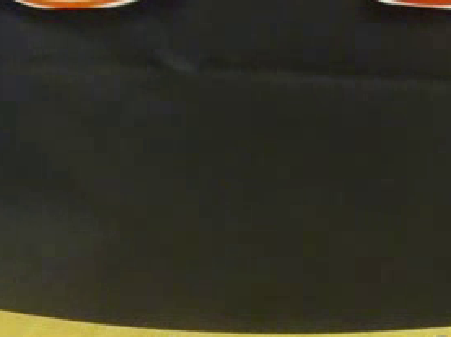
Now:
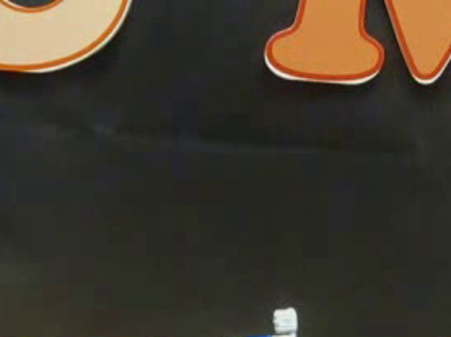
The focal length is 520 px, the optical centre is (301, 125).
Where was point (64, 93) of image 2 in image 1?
[135, 31]
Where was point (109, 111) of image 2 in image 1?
[192, 46]
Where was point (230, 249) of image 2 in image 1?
[327, 196]
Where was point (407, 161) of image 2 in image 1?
out of view
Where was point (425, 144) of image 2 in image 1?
out of view
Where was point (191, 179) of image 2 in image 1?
[285, 119]
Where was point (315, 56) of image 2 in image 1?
out of view
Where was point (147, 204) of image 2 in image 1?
[235, 148]
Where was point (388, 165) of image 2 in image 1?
out of view
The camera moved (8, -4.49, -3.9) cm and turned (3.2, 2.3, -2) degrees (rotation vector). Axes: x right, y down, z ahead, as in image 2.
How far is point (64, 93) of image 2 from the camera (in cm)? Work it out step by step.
Same point in image 1: (135, 31)
Lens distortion: too large to triangulate
Depth by eye ≈ 51.4 cm
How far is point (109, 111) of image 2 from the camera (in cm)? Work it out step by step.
Same point in image 1: (192, 46)
Lens distortion: too large to triangulate
Depth by eye ≈ 52.0 cm
